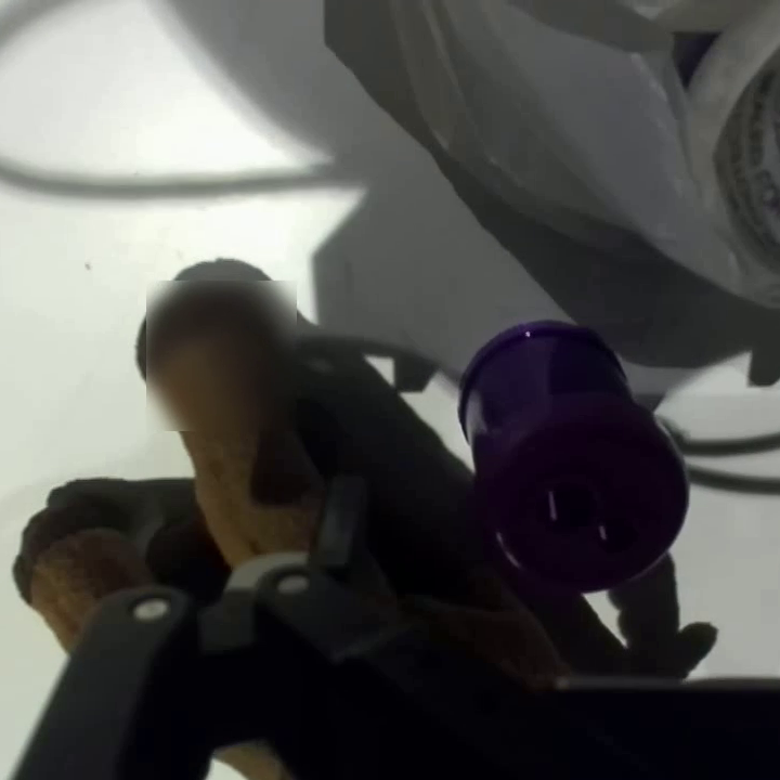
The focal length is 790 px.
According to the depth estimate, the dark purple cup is 15.6 cm from the camera.
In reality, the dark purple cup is 3.9 cm wide.
